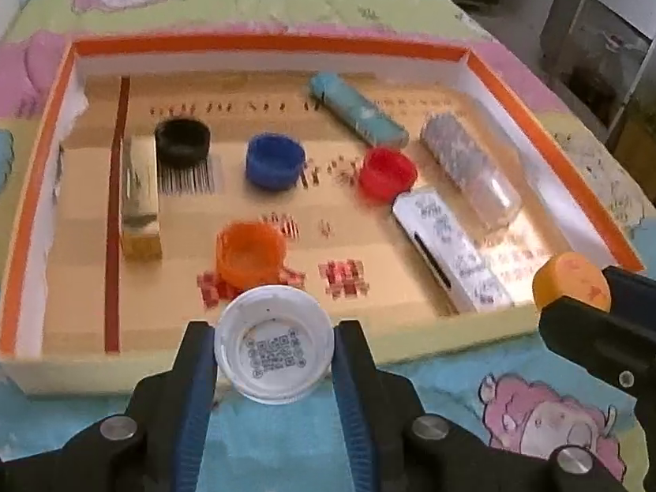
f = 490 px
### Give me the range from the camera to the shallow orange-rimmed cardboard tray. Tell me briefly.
Roughly 192 millimetres.

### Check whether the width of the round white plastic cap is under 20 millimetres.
no

